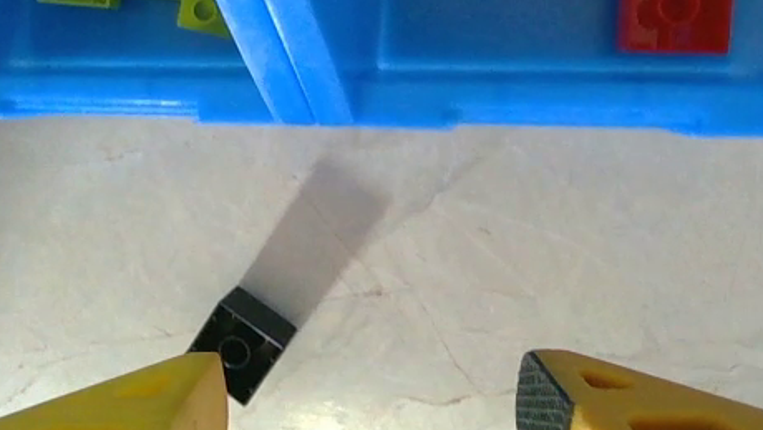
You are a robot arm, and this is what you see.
Prompt: In this photo, is the gripper on the right or the left side of the small black squarish plastic brick at (246,331)?
Response: right

Prompt: Would the gripper fingertips overshoot the small black squarish plastic brick at (246,331) given a forward move of 7 centimeters? Return a boolean.
Response: false

